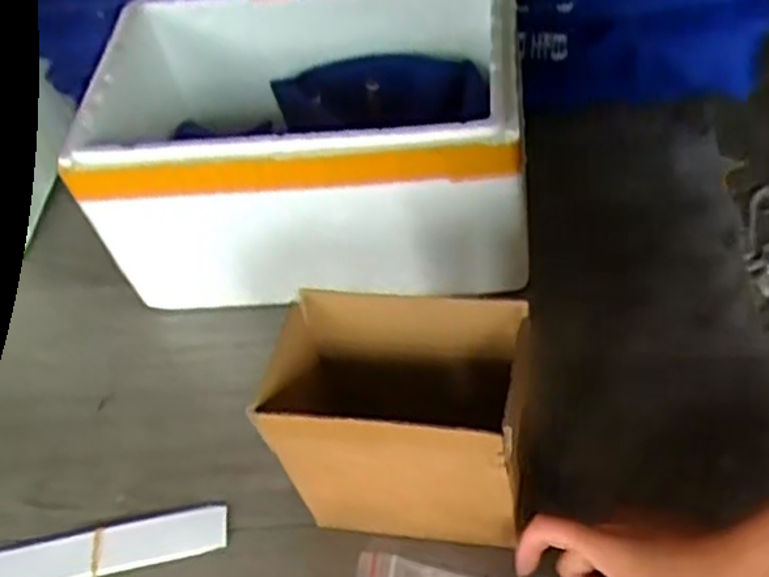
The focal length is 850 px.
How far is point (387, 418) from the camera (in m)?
0.513
